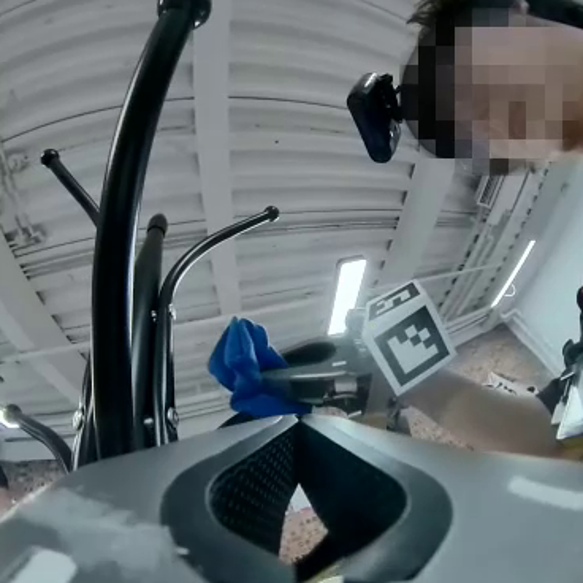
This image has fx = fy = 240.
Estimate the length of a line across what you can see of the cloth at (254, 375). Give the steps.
Actual span ~ 6.8 cm
Opposite edges: (228, 391), (284, 358)
Span in pixels = sqrt((284 - 228)**2 + (391 - 358)**2) = 65 px
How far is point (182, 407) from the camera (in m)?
2.192
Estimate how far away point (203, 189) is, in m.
1.156
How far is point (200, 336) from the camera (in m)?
2.191
